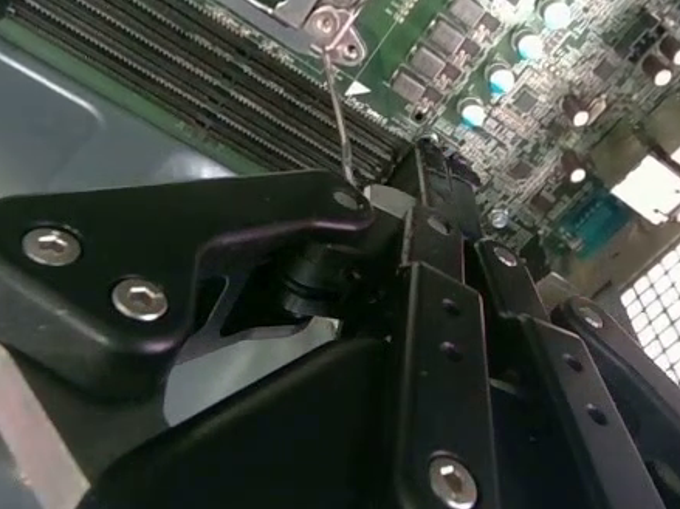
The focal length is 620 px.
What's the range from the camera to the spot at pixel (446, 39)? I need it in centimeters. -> About 18.8 centimeters.
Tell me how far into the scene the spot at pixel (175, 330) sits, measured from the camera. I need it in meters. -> About 0.071 meters.
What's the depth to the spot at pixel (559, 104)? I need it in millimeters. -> About 203 millimeters.
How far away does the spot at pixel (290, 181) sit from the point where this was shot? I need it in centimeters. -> About 10.7 centimeters.
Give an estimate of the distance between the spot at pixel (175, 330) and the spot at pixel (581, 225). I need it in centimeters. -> About 18.9 centimeters.
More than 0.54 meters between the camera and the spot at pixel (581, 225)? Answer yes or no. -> No.
